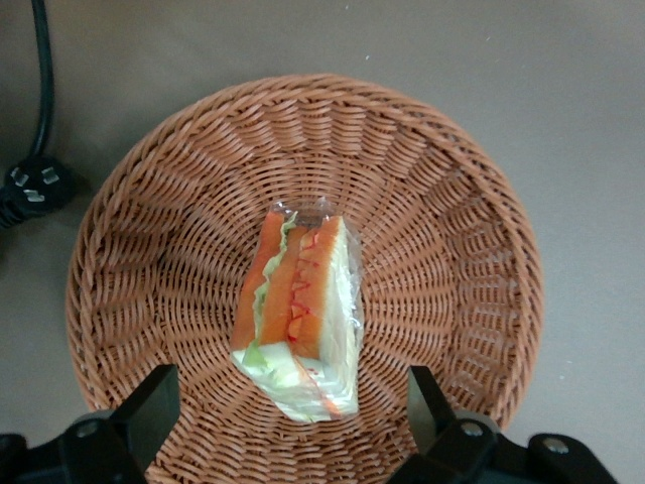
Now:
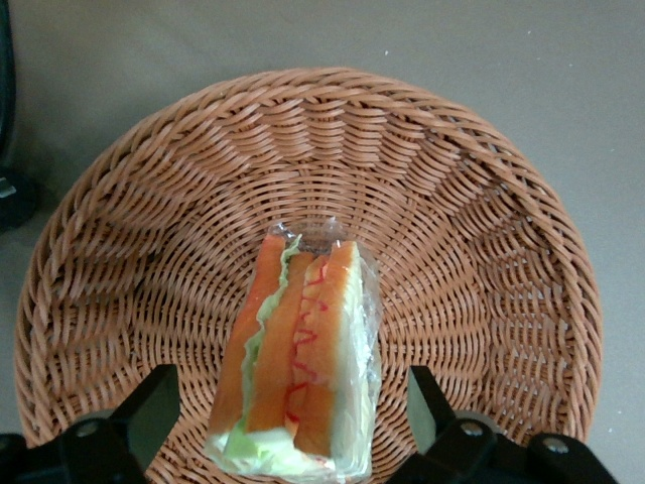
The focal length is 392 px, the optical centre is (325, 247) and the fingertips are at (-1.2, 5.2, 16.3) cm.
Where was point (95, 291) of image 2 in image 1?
[127, 261]
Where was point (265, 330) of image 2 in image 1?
[270, 282]
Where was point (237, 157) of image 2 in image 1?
[242, 148]
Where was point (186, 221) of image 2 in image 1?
[201, 202]
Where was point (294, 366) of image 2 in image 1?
[292, 305]
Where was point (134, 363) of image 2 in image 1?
[158, 323]
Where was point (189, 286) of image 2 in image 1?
[204, 257]
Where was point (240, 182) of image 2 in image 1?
[245, 168]
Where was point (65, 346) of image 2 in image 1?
[105, 305]
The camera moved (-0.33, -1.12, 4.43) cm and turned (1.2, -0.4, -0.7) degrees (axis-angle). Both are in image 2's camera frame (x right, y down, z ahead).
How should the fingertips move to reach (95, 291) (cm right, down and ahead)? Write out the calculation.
In image 1: (127, 261)
Lens distortion: small
Corrected for the turn = (127, 261) rotated by (-1.2, 0.4, 0.7) degrees = (130, 267)
Shift in x = 130 − 95 = 35 px
Pixels from centre = 130 − 325 = -195 px
Depth = (focal length × move right − pixels from centre × move ahead) ÷ shift = (392 × (-0.33) − (-195) × 4.43) ÷ 35 = (-129.36 − (-863.85)) ÷ 35 = 734.49 ÷ 35 = 21.0 cm
Right of the camera = (x − centre x) × depth ÷ focal length = (95 − 325) × 21.0 ÷ 392 = -12.3 cm
Down from the camera = (y − centre y) × depth ÷ focal length = (291 − 247) × 21.0 ÷ 392 = 2.4 cm
Offset = (right, down, depth) − fingertips = (-12.3, 2.4, 21.0) − (-1.2, 5.2, 16.3) = (-11.1, -2.8, 4.7) cm
Would closing now pinch that exact spot? no
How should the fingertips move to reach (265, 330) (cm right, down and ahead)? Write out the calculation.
In image 1: (270, 282)
Lens distortion: small
Corrected for the turn = (270, 282) rotated by (-1.2, 0.4, 0.7) degrees = (272, 290)
Shift in y = 290 − 330 = -40 px
Pixels from centre = 290 − 247 = 43 px
Depth = (focal length × move down − pixels from centre × move ahead) ÷ shift = (392 × (-1.12) − 43 × 4.43) ÷ (-40) = (-439.04 − 190.49) ÷ (-40) = -629.53 ÷ (-40) = 15.7 cm
Right of the camera = (x − centre x) × depth ÷ focal length = (265 − 325) × 15.7 ÷ 392 = -2.4 cm
Down from the camera = (y − centre y) × depth ÷ focal length = (330 − 247) × 15.7 ÷ 392 = 3.3 cm
Offset = (right, down, depth) − fingertips = (-2.4, 3.3, 15.7) − (-1.2, 5.2, 16.3) = (-1.2, -1.9, -0.6) cm
Would closing now pinch that exact spot? no
